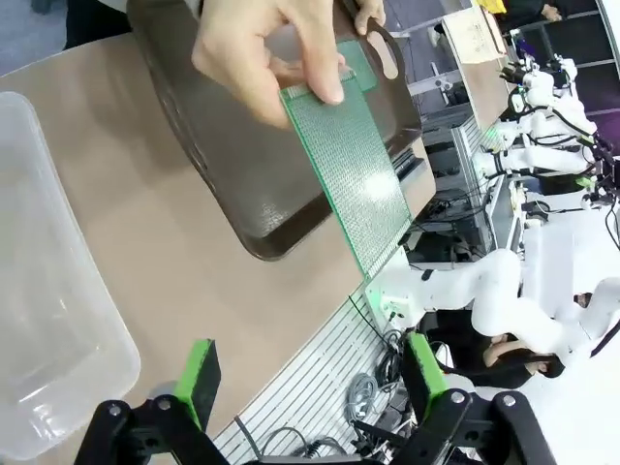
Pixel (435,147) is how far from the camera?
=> 233.3 cm.
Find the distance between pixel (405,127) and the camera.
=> 52.3 cm.
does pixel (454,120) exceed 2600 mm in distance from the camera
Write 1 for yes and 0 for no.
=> 0
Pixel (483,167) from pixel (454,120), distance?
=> 38.7 cm.
